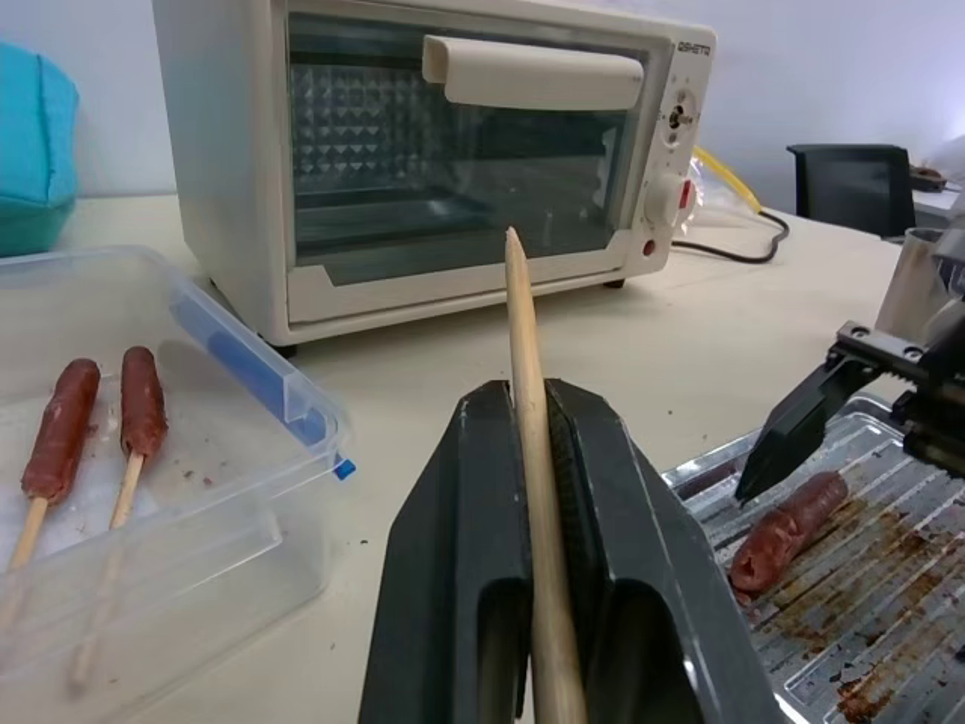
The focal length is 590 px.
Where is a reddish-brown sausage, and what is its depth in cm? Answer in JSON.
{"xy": [142, 398], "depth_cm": 26.8}
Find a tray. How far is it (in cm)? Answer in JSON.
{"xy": [860, 632], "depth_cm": 21.4}
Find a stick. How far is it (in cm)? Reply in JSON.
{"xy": [558, 687], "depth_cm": 6.2}
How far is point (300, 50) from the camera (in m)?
0.257
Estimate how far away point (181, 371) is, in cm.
31.4
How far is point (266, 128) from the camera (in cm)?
26.7
